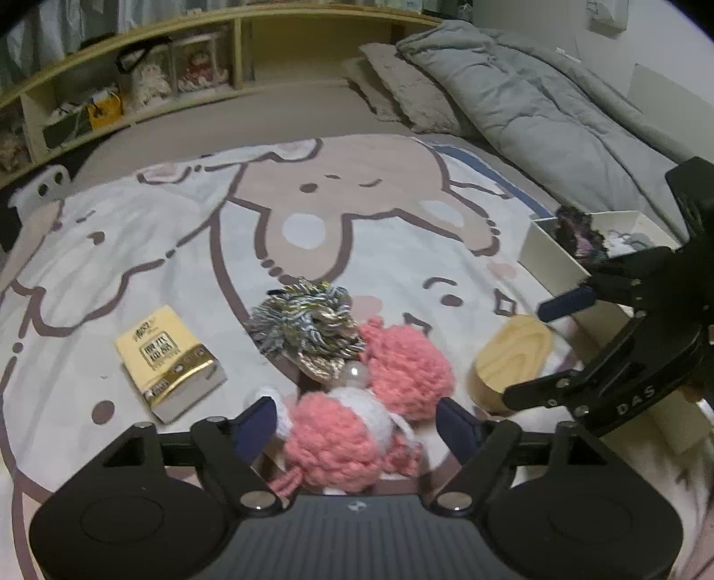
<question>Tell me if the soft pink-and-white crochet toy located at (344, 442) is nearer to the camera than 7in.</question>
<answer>yep</answer>
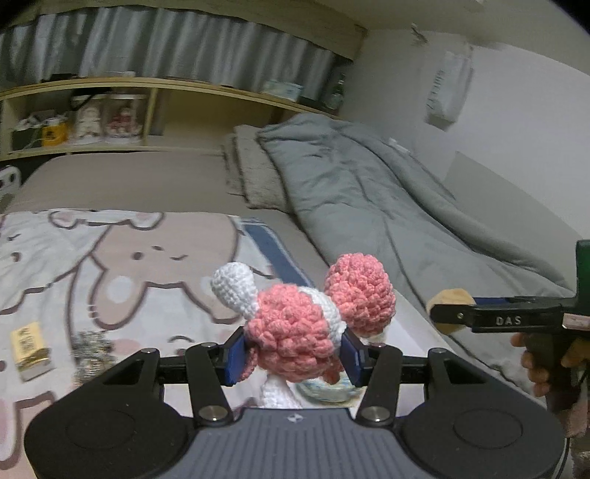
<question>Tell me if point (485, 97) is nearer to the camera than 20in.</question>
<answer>nope</answer>
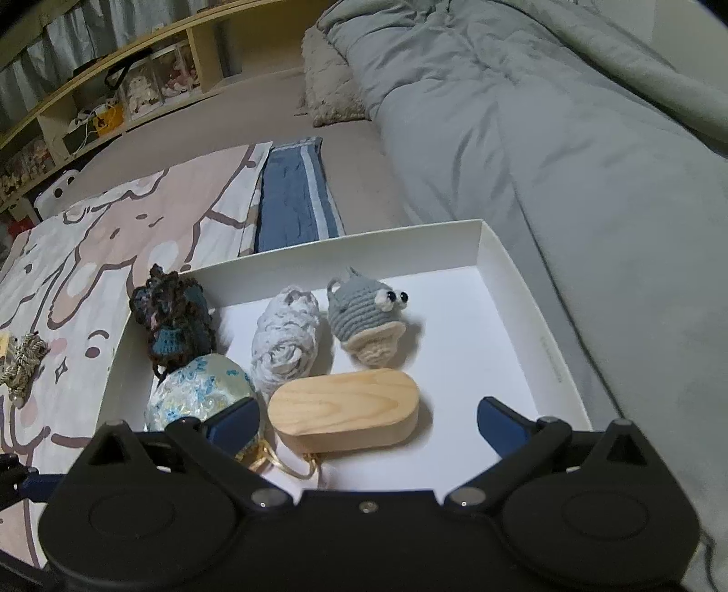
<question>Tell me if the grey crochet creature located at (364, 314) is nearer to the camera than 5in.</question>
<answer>nope</answer>
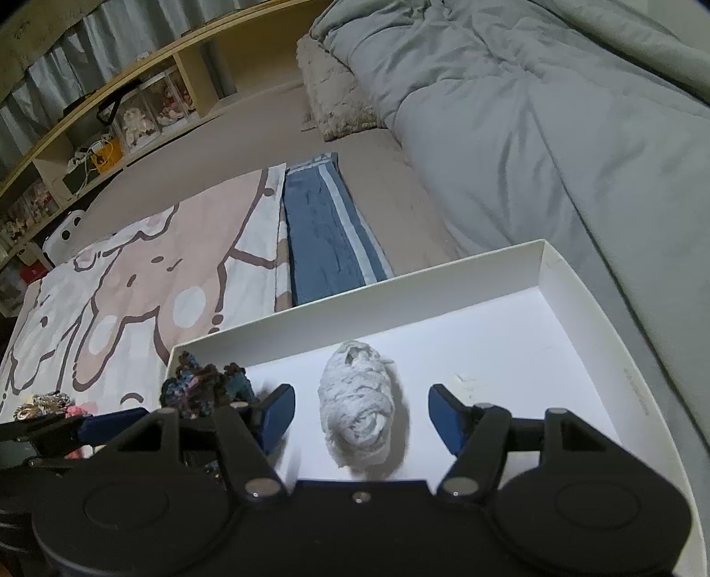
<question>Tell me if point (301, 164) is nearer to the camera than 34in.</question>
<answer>yep</answer>
